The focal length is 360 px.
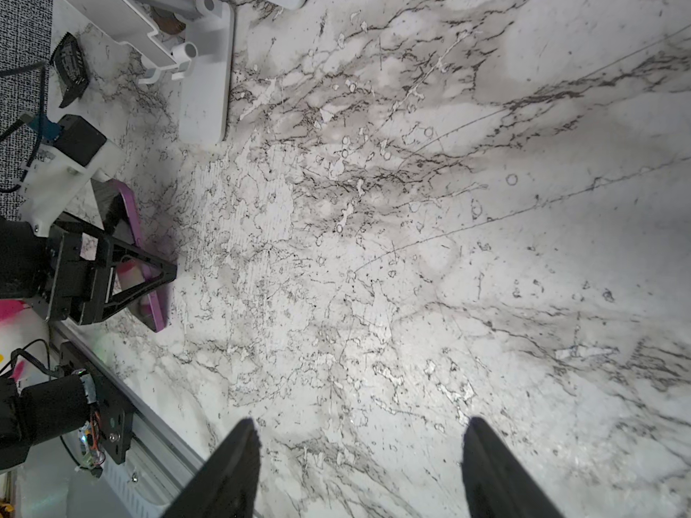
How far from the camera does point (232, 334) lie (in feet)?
1.032

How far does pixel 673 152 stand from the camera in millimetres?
140

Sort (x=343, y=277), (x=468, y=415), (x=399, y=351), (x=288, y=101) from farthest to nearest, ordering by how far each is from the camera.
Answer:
(x=288, y=101)
(x=343, y=277)
(x=399, y=351)
(x=468, y=415)

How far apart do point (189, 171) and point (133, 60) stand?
169 mm

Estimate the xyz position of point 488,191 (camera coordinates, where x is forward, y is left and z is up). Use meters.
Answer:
(0.184, -0.076, 0.034)

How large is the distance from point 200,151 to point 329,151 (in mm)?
151

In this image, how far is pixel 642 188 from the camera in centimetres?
14.7

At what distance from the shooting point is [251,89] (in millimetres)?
287

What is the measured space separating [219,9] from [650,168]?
12.47 inches

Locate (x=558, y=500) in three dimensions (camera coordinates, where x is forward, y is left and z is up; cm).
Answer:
(17.5, -10.2, -10.8)

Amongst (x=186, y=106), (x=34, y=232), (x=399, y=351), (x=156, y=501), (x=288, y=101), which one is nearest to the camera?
(x=399, y=351)

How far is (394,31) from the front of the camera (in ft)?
0.688

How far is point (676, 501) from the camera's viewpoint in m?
0.148

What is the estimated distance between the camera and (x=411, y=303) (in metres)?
0.214

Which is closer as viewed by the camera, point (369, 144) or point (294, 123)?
point (369, 144)

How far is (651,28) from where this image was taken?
0.462ft

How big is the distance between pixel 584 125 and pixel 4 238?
1.239 ft

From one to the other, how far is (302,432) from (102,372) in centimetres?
33.3

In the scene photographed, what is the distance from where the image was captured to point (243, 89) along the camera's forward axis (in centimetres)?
29.4

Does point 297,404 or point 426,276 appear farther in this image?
point 297,404

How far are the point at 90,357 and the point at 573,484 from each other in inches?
21.43

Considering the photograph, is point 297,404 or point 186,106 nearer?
point 297,404

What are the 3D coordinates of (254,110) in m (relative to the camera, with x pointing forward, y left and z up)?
(0.287, 0.074, 0.113)
